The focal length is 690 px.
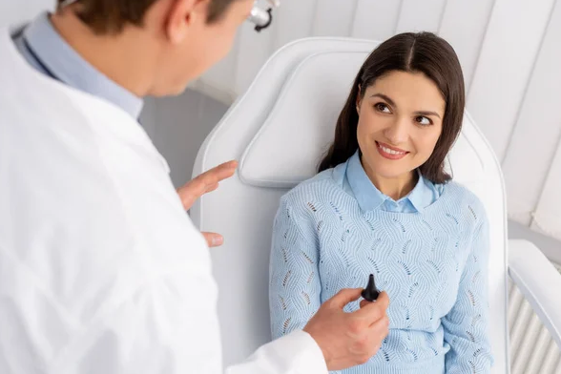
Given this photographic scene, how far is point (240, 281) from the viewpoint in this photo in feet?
4.38

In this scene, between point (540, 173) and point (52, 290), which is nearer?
point (52, 290)

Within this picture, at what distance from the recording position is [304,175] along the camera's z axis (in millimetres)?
1429

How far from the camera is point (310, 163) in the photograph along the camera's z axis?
4.69 feet

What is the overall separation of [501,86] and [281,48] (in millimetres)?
512

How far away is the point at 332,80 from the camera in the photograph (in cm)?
147

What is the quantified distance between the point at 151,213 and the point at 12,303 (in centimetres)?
15

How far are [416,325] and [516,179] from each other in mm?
538

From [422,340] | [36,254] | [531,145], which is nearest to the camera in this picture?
[36,254]

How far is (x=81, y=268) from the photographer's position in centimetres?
62

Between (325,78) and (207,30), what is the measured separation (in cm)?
78

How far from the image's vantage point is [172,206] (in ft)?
2.28

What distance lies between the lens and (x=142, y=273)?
632 millimetres

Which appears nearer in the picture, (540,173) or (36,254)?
(36,254)

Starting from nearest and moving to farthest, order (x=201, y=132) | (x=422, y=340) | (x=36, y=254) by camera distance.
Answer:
(x=36, y=254) < (x=422, y=340) < (x=201, y=132)

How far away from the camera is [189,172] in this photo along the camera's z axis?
7.80 feet

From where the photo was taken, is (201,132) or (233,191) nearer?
(233,191)

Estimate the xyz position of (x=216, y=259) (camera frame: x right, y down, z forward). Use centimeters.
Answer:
(-12, 14, 133)

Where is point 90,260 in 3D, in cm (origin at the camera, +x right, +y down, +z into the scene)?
(-17, 7, 62)

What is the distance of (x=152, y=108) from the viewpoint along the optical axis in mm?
2332

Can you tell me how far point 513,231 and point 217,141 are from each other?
89 centimetres

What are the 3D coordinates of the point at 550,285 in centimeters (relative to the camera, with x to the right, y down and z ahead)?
(54, 20, 139)

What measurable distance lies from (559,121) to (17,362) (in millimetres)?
1265
